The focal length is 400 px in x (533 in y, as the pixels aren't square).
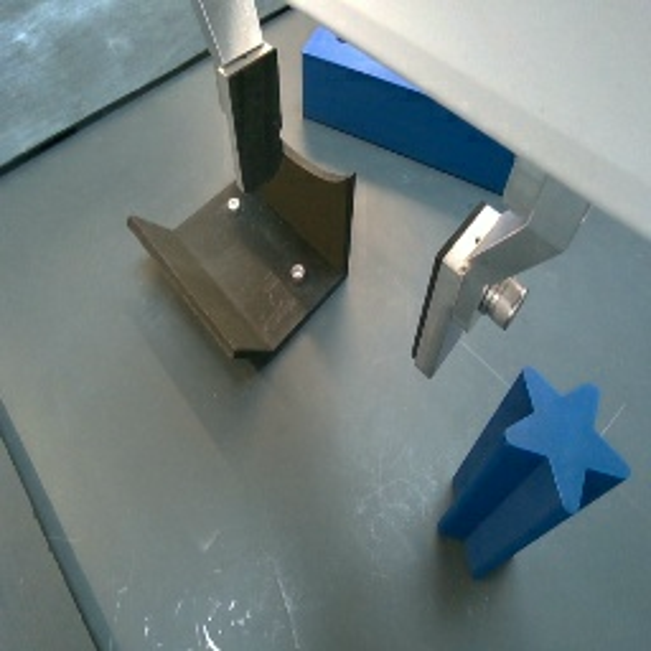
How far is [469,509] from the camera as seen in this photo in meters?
0.193

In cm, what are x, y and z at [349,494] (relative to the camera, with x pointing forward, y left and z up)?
(23.4, -1.9, -7.5)

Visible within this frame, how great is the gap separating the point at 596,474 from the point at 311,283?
0.195 metres

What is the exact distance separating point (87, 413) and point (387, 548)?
0.198 metres

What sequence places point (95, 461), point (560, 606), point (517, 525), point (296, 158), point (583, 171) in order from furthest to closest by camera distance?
point (296, 158) > point (95, 461) > point (560, 606) > point (517, 525) > point (583, 171)

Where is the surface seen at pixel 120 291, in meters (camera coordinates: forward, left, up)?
(0.296, 0.148, 0.019)

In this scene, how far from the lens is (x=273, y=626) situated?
20.5cm

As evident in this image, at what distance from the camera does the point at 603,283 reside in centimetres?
30.3

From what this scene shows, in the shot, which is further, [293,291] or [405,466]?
[293,291]

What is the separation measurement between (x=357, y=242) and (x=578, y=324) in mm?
169

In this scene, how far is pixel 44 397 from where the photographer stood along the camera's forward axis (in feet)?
0.848

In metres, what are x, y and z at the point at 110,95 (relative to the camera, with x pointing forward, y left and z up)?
(0.385, 0.203, 0.169)

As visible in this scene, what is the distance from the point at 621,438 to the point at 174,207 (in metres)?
0.351

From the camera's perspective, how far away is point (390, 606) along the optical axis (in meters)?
0.209

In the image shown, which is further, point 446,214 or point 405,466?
point 446,214

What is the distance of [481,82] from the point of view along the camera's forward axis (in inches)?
2.61

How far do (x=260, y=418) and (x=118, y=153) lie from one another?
24.7 cm

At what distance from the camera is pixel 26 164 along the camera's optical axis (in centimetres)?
35.7

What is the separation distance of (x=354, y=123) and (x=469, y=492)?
27.5cm

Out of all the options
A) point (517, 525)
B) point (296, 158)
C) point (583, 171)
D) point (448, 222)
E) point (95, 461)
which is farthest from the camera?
point (448, 222)

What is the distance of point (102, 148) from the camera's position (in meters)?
0.367

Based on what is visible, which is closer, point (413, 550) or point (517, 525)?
point (517, 525)

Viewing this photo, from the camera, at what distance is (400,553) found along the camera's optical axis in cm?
22.1
